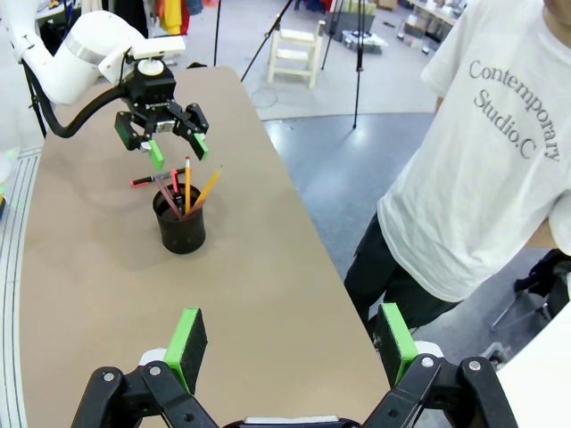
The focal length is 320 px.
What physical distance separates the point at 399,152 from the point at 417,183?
191.3cm

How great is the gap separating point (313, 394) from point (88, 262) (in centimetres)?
44.9

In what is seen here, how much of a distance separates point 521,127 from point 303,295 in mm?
459

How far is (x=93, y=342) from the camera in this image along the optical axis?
432mm

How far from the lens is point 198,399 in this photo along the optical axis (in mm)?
415

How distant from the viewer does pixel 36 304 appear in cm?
44.3

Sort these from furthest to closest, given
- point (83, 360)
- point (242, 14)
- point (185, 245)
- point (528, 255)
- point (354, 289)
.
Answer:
point (242, 14) > point (528, 255) > point (354, 289) > point (185, 245) > point (83, 360)

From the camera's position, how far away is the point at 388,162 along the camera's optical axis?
7.513 feet

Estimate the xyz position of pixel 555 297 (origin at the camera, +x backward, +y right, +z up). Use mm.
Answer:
(-1247, 1432, -394)

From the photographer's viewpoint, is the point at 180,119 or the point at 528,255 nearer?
the point at 180,119

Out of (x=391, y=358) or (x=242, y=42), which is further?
(x=242, y=42)

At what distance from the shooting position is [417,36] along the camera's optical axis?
4.405m

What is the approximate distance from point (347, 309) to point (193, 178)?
41.3 centimetres

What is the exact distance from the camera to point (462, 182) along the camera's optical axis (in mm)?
531

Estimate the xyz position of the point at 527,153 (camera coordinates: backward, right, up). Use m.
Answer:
(-0.398, 0.381, 0.109)

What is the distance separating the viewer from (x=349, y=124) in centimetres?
251.0

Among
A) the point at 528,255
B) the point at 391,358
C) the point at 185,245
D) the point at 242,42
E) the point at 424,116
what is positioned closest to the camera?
the point at 391,358

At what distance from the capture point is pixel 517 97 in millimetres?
382

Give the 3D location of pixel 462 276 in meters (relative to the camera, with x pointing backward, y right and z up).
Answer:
(-0.617, 0.381, -0.116)

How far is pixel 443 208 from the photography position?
58.7 centimetres

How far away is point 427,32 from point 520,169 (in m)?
5.792

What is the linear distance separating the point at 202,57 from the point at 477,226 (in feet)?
10.153

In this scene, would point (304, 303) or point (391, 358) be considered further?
point (304, 303)
